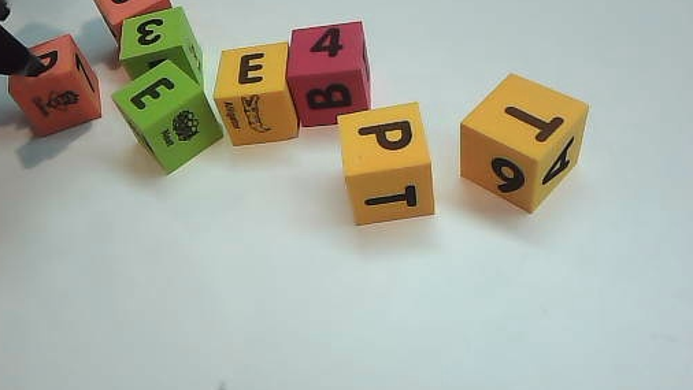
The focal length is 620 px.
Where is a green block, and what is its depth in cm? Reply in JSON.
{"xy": [165, 106], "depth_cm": 42.9}
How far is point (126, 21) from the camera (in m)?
0.500
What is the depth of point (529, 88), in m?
0.367
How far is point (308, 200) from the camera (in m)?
0.415
